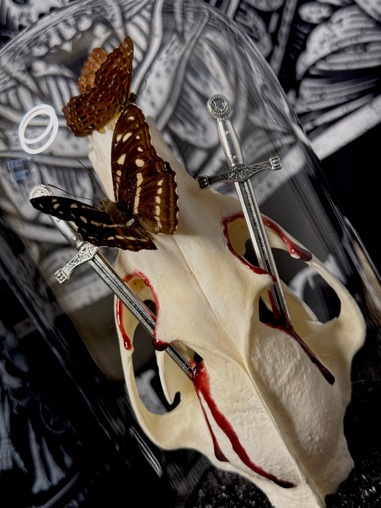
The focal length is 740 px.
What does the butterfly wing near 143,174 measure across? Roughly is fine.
0.02 m
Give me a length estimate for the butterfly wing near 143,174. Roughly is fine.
0.04 m
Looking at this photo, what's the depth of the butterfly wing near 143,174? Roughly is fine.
0.25 m
